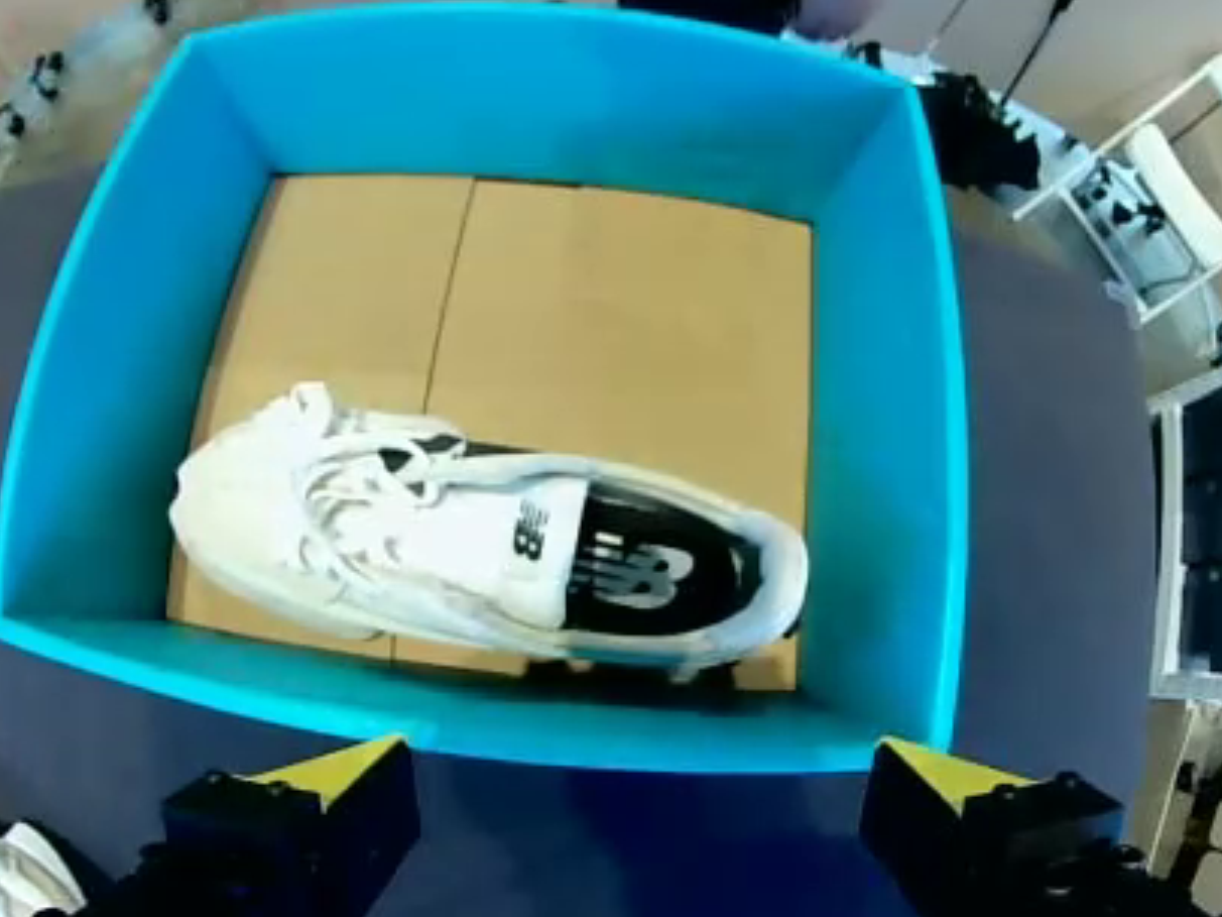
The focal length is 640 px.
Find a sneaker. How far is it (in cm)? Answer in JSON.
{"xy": [355, 522], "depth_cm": 22.6}
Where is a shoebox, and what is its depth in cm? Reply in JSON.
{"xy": [645, 240], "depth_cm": 34.9}
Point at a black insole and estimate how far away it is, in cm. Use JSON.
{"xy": [657, 573], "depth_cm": 27.4}
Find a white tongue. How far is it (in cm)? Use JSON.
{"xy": [491, 543], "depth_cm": 21.7}
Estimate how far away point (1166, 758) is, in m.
1.19
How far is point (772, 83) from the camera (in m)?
0.25
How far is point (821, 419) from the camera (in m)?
0.33
